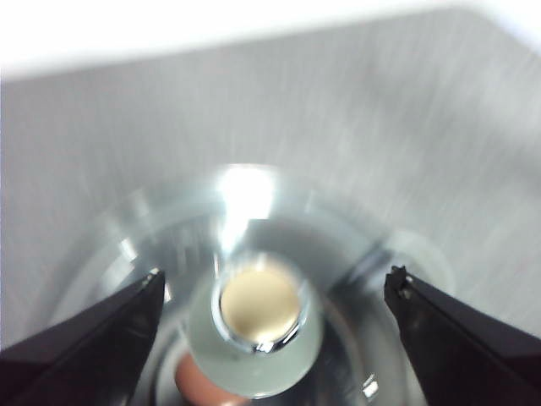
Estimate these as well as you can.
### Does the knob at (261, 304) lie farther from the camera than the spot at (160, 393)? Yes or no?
no

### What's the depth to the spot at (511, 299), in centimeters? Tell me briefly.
Around 43.1 cm.

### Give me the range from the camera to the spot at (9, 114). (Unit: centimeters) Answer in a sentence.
That's 49.0 cm.

